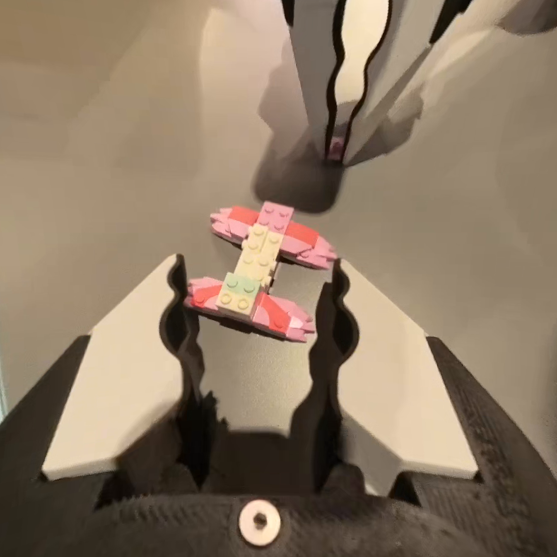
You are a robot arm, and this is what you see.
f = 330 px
<question>Guess how far the surface at (329,174) is from the lens.</question>
<answer>19.9cm</answer>
<question>Find the depth of the surface at (435,69).</question>
<answer>22.6cm</answer>
<question>What's the distance to the surface at (473,469) from the camera position?</question>
<answer>6.1cm</answer>
<question>The surface at (60,116) is how far from the camera?</question>
<answer>22.4cm</answer>
<question>Okay, the surface at (264,237) versus the surface at (133,118): which one's closer to the camera?</question>
<answer>The surface at (264,237)</answer>
<question>Tell me the distance from the camera to the surface at (390,63).</question>
<answer>15.7cm</answer>
